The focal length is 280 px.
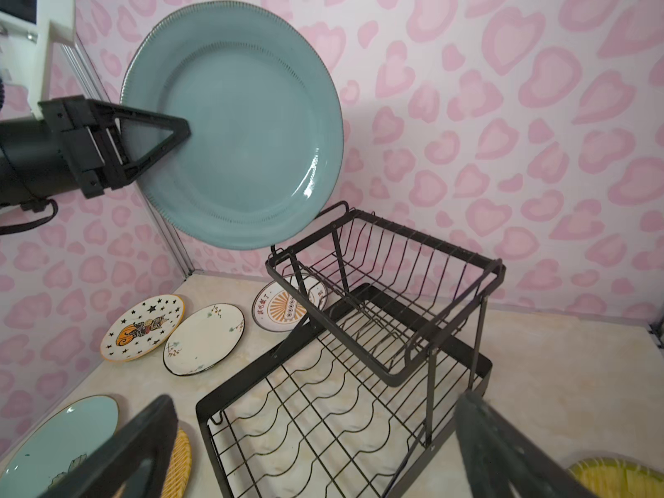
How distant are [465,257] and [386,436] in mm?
277

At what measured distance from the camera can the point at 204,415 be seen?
1.562 ft

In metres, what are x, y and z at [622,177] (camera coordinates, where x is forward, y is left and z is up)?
(0.458, -0.441, 0.102)

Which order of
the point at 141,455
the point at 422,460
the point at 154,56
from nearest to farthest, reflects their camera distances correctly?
the point at 141,455, the point at 154,56, the point at 422,460

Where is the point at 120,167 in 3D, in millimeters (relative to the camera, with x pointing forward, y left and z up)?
(227, 182, 66)

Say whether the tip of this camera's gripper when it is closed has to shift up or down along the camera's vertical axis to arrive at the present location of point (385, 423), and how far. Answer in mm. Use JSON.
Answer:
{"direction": "down", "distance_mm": 206}

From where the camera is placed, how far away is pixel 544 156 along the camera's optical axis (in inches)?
18.74

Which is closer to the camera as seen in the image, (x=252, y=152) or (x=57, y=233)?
(x=252, y=152)

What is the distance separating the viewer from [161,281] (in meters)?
0.90

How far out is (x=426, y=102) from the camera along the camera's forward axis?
1.611ft

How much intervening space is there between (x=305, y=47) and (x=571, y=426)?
1.925ft

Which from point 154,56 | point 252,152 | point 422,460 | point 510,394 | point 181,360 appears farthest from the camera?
point 181,360

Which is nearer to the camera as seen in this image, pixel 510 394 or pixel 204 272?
pixel 510 394

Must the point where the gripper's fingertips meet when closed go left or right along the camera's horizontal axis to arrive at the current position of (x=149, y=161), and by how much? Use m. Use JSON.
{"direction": "left", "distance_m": 0.163}

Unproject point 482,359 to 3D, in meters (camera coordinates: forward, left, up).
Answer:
(0.456, -0.234, -0.162)

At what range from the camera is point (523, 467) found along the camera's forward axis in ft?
0.21

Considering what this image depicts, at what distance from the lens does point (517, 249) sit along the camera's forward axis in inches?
22.41

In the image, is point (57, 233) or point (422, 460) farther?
point (57, 233)

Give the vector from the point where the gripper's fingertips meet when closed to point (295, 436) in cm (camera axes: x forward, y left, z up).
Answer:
(35.6, 5.4, -23.4)

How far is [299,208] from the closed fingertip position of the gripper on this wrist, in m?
0.25

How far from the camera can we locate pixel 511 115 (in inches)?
18.21

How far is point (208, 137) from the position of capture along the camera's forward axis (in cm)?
28.8

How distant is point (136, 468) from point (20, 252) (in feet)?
2.69

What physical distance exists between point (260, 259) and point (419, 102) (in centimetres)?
56.6

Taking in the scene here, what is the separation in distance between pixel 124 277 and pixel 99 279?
65 mm

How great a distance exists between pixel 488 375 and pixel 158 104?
0.54m

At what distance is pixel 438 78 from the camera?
0.47 m
